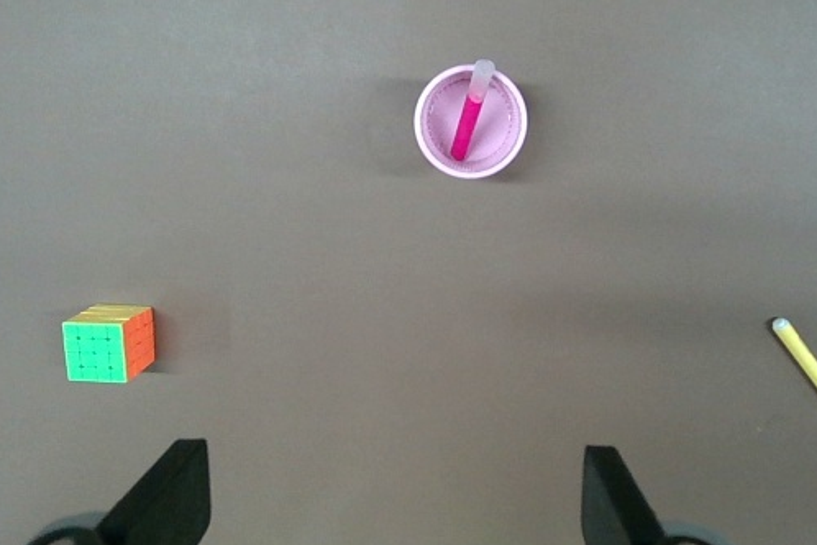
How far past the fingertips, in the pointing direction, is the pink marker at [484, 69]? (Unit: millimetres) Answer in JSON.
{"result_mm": 344}
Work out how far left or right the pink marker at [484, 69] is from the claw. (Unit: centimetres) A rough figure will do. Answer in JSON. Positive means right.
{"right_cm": 5}
